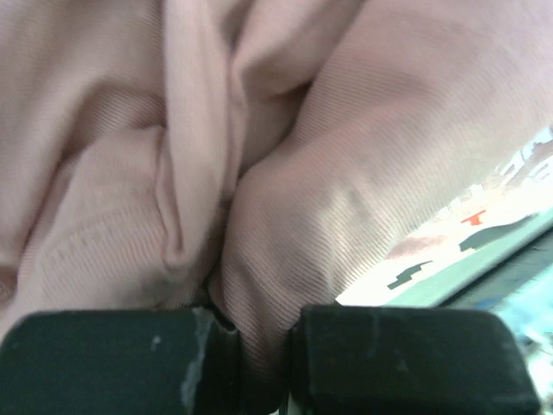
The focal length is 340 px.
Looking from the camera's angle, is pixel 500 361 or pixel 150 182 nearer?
pixel 500 361

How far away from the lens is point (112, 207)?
0.267 ft

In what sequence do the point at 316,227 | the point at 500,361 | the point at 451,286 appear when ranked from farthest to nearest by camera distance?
the point at 451,286 > the point at 316,227 > the point at 500,361

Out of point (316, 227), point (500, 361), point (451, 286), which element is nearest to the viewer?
point (500, 361)

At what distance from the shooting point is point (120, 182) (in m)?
0.085

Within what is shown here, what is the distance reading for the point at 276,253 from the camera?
77 millimetres

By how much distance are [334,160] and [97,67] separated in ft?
0.204

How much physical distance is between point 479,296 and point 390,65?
371 mm

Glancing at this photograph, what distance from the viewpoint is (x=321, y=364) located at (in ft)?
0.108

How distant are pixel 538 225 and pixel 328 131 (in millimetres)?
336

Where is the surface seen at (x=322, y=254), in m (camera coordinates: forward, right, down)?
(0.074, 0.010, 0.010)

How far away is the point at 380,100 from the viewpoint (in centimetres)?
8.0

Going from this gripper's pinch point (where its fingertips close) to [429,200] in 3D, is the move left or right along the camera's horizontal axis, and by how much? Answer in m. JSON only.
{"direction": "right", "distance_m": 0.039}

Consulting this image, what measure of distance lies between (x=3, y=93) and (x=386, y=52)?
0.090 m

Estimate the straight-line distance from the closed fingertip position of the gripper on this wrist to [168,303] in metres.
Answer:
0.068

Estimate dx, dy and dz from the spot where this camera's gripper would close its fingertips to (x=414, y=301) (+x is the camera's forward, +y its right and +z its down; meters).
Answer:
(0.141, 0.121, 0.061)

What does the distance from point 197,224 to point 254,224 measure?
14 mm

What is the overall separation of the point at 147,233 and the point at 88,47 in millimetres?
46

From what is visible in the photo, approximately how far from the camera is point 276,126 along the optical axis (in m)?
0.098

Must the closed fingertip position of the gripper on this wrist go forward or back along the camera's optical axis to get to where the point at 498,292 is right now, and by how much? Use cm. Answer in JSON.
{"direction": "forward", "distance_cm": 23.7}

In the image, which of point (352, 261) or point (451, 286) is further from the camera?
point (451, 286)

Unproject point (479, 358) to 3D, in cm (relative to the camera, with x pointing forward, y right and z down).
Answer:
(3.1, 1.9, 1.4)

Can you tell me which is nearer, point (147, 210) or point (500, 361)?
point (500, 361)

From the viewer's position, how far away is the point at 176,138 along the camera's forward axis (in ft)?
0.262

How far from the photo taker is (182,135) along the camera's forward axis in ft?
0.262

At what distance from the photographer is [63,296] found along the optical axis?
7.8 centimetres

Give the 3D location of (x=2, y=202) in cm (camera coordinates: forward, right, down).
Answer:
(9.1, -7.5, -0.2)
